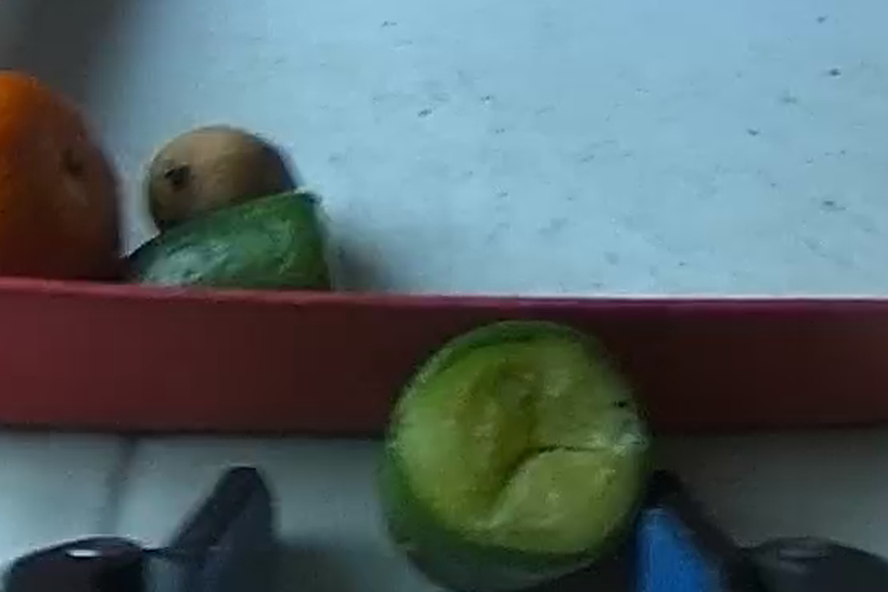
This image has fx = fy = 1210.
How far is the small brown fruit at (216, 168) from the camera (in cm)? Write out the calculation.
True size: about 2.4 cm
Opposite edges: (144, 192), (277, 148)
Size in the image = sqrt((277 - 144)^2 + (192 - 148)^2) = 140 px
Depth = focal length * true size / size in the image = 1210 * 2.4 / 140 = 20.7 cm
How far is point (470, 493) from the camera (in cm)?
14.2
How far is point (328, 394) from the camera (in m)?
0.175
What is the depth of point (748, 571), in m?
0.105
